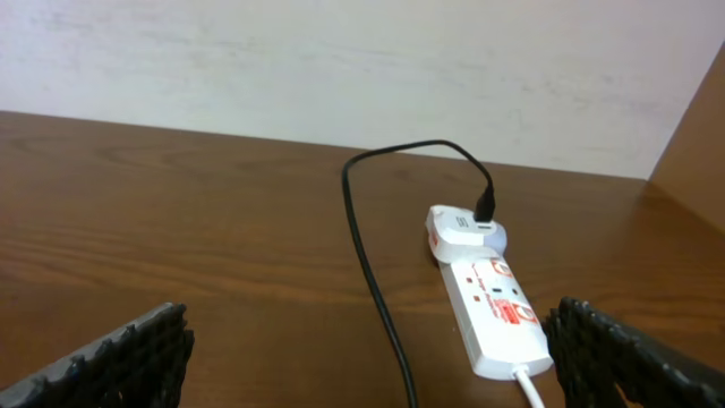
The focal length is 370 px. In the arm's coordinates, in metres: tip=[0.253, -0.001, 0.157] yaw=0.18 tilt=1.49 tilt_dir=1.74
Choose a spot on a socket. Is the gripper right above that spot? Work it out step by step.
Socket: pixel (493, 299)
Spot straight below the gripper: below the image
Error right in the image ≈ 0.130 m
Error up in the image ≈ 0.172 m
Image right, in the arm's axes = (cos(yaw), sin(yaw)) = (cos(0.18), sin(0.18)) = (0.984, 0.179)
Image up, in the arm's axes = (-sin(yaw), cos(yaw)) = (-0.179, 0.984)
Move = error right × image right + error up × image up = 0.130 × (0.984, 0.179) + 0.172 × (-0.179, 0.984) = (0.097, 0.193) m
New position = tip + move = (0.253, -0.001) + (0.097, 0.193) = (0.350, 0.192) m
Length of the move = √(0.097² + 0.193²) = 0.216 m
Lined up (within 0.02 m)? 0.216 ≥ 0.02, so no
